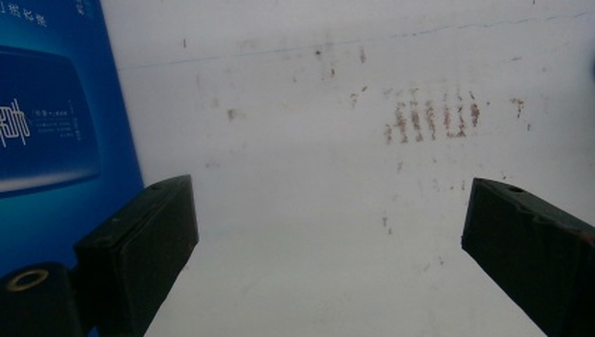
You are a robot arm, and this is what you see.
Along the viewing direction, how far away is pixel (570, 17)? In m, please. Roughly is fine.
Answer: ~0.22 meters.
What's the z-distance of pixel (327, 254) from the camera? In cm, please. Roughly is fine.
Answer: ~25 centimeters.
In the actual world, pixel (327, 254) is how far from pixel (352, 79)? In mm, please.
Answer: ~138 millimeters.
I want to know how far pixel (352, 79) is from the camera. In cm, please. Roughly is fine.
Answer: ~22 centimeters.
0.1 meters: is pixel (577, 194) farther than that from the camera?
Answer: Yes.
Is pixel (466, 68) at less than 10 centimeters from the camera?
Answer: No.
